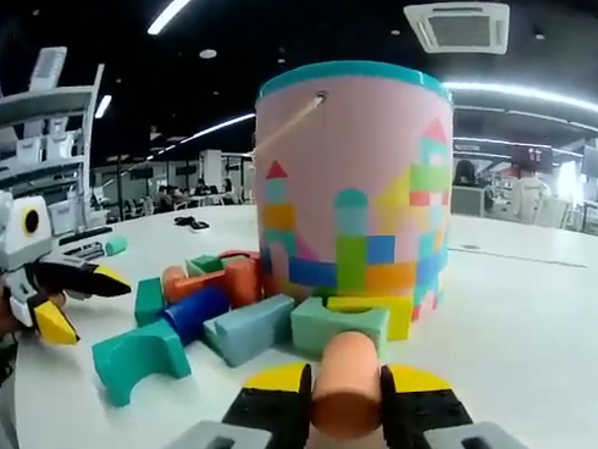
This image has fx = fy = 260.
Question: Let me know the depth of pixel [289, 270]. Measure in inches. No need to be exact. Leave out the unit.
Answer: 8

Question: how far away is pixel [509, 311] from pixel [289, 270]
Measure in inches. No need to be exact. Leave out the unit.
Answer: 8

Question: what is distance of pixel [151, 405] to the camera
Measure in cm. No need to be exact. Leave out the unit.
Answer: 10

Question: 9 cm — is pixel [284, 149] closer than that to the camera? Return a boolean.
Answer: false

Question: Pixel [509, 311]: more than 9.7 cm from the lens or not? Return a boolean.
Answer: true

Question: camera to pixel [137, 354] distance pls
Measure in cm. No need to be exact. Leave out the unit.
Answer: 12

